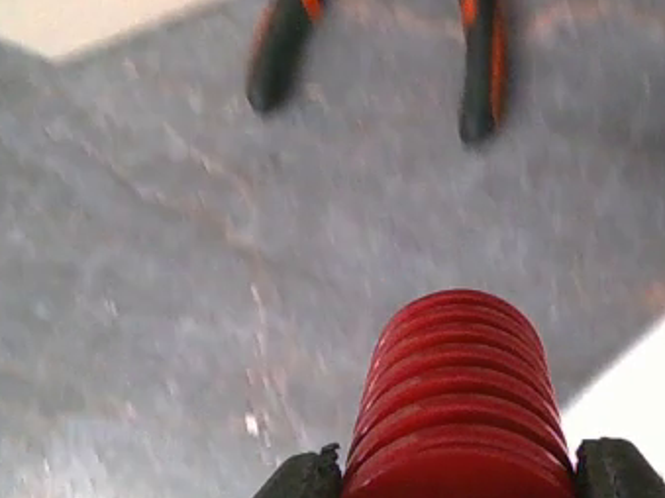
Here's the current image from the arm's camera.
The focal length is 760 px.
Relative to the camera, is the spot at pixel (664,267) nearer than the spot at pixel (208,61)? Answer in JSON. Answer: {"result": true}
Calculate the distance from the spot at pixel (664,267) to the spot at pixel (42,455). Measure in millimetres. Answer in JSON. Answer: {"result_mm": 237}
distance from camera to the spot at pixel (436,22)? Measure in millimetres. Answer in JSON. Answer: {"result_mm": 289}
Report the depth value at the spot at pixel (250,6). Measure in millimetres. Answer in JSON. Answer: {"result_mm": 307}
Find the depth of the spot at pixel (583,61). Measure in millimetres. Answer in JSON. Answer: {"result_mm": 274}
